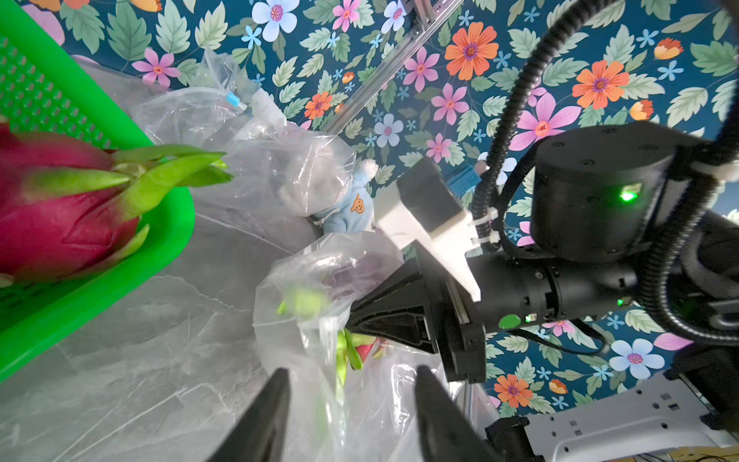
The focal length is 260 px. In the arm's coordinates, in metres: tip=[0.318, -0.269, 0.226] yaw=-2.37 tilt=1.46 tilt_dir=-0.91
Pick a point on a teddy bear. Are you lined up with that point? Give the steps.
Teddy bear: pixel (350, 215)
Where the gripper would land if lowered straight down: below the image
Gap right in the image ≈ 0.116 m
Gap up in the image ≈ 0.389 m
Image right, in the arm's axes = (cos(yaw), sin(yaw)) = (cos(-2.37), sin(-2.37)) = (-0.717, -0.697)
Image up, in the arm's axes = (-sin(yaw), cos(yaw)) = (0.697, -0.717)
Move = gap right × image right + gap up × image up = 0.116 × (-0.717, -0.697) + 0.389 × (0.697, -0.717) = (0.188, -0.360) m
New position = tip + move = (0.318, -0.269) + (0.188, -0.360) = (0.506, -0.629) m
Distance to move = √(0.188² + (-0.360)²) = 0.406 m
Lined up (within 0.02 m)? 0.406 ≥ 0.02, so no
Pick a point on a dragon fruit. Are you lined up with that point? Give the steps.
Dragon fruit: pixel (78, 193)
Where the gripper would land if lowered straight down: below the image
Gap right in the image ≈ -0.130 m
Gap up in the image ≈ 0.077 m
Image right, in the arm's axes = (cos(yaw), sin(yaw)) = (cos(-2.37), sin(-2.37)) = (-0.717, -0.697)
Image up, in the arm's axes = (-sin(yaw), cos(yaw)) = (0.697, -0.717)
Move = gap right × image right + gap up × image up = -0.130 × (-0.717, -0.697) + 0.077 × (0.697, -0.717) = (0.147, 0.035) m
New position = tip + move = (0.318, -0.269) + (0.147, 0.035) = (0.465, -0.234) m
Distance to move = √(0.147² + 0.035²) = 0.151 m
Lined up (within 0.02 m)? 0.151 ≥ 0.02, so no
